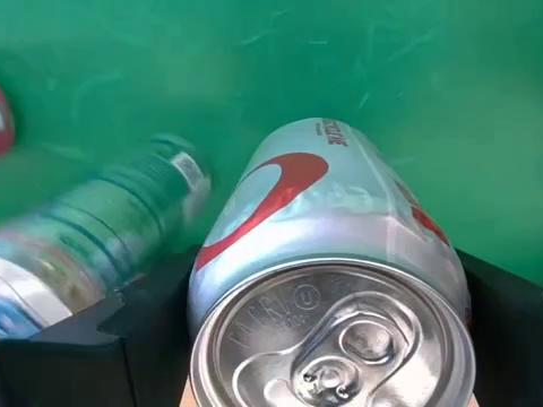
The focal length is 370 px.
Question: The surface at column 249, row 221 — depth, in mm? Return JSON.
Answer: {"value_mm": 84}

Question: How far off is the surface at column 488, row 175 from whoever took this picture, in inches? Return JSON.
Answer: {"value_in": 8.4}

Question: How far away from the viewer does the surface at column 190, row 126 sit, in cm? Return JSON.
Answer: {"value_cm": 22.9}

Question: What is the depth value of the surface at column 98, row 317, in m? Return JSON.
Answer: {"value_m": 0.066}

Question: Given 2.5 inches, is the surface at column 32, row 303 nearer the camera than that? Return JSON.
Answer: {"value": false}

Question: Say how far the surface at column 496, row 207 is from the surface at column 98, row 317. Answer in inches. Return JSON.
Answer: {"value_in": 9.0}

